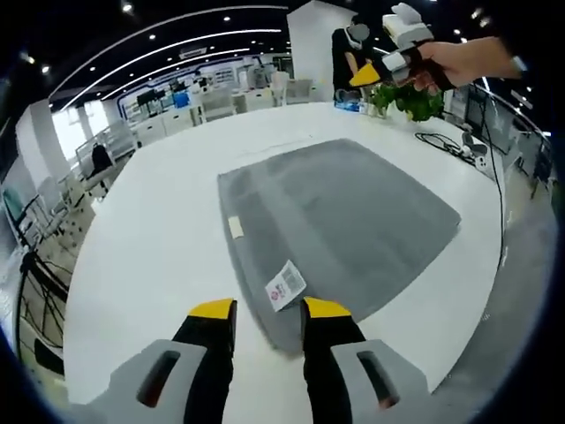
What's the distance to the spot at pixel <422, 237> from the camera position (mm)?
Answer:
211 mm
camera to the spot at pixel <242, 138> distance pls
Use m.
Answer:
0.569 m
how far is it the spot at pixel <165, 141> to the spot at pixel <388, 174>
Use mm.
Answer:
907 mm
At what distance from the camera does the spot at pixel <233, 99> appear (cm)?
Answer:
227.7 cm
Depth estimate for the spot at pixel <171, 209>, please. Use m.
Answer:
0.315 m
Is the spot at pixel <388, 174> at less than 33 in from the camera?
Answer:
yes
